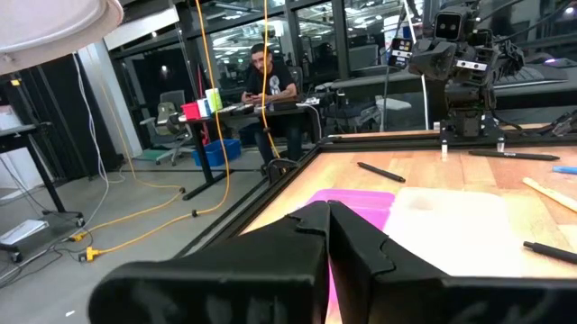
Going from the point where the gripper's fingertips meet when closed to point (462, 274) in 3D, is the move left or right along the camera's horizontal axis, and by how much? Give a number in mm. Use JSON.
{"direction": "right", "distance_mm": 177}

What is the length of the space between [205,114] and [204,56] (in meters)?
1.775

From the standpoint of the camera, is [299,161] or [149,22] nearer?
[299,161]

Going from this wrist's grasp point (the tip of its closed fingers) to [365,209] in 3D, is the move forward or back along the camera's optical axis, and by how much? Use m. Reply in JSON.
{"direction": "forward", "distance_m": 0.363}

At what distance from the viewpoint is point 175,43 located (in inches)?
149.91

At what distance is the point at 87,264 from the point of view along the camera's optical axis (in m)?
1.959

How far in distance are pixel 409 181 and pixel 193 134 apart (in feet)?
7.756

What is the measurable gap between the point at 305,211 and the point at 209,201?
259.5 cm

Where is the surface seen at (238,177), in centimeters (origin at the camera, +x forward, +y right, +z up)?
(298.5, -53.9, -13.2)

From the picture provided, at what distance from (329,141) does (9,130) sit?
2745 millimetres

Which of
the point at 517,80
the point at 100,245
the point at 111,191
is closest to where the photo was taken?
the point at 517,80

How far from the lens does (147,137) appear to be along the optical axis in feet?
14.295

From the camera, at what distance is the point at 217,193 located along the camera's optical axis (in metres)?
2.718

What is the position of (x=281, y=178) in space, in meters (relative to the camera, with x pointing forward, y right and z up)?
(0.641, -0.021, -0.030)

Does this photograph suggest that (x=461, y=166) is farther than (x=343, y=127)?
No

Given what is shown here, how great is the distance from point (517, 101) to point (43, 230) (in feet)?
10.723

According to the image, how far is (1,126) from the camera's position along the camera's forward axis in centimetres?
321.7

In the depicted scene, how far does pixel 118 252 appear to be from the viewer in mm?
2024

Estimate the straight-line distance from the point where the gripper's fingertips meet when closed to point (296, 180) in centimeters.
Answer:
54.5

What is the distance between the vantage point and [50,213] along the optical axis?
8.789 feet

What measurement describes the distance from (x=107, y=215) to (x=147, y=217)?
1.673 feet

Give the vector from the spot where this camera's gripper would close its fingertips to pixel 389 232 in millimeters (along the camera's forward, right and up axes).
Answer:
(258, 114, -67)

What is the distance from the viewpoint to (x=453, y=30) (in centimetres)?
50.1

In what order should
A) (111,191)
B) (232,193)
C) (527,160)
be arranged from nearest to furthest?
(527,160)
(232,193)
(111,191)

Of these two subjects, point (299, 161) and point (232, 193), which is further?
point (232, 193)

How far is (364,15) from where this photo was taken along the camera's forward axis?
2.732 m

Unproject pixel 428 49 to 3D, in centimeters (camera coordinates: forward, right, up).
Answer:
(51.0, 24.1, 20.4)
